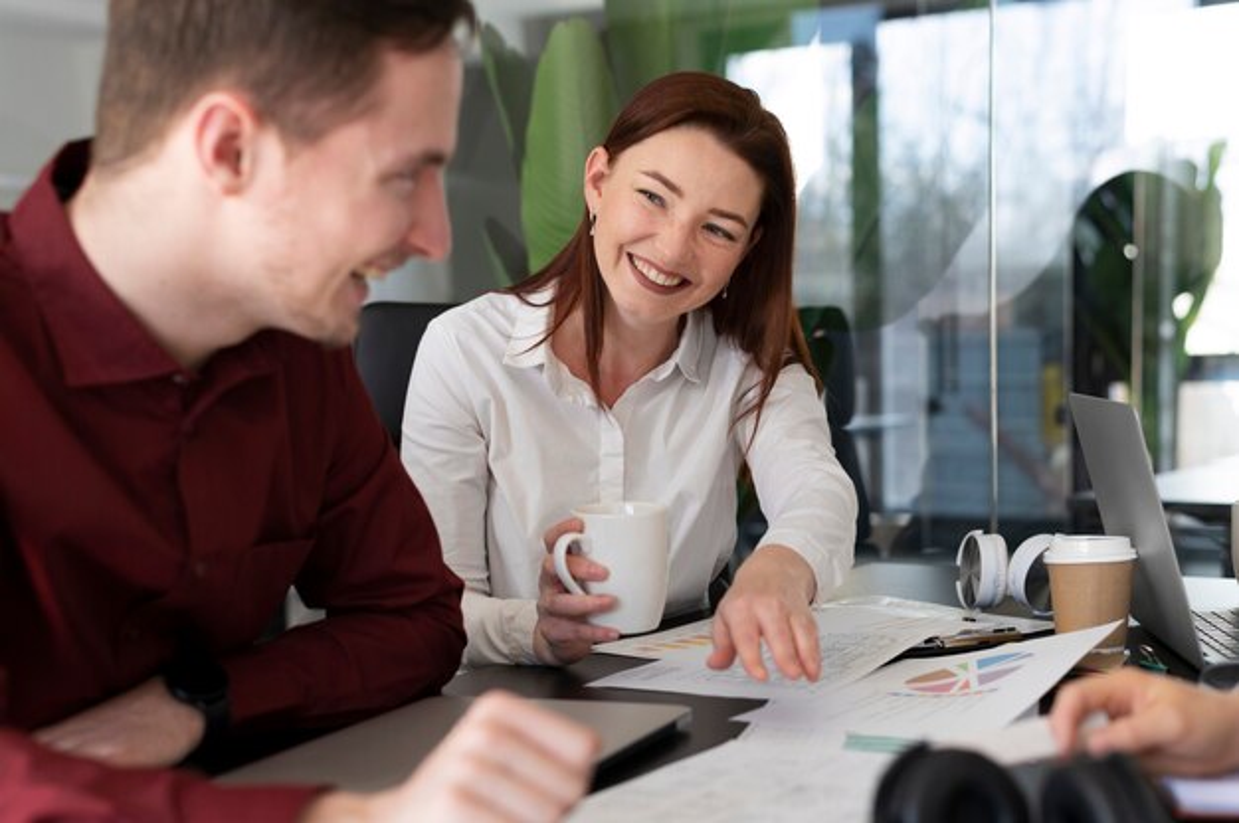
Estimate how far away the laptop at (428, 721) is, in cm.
104.4
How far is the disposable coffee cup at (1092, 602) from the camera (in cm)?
143.8
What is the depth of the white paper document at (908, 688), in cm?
116.8
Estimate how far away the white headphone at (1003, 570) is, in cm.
159.6
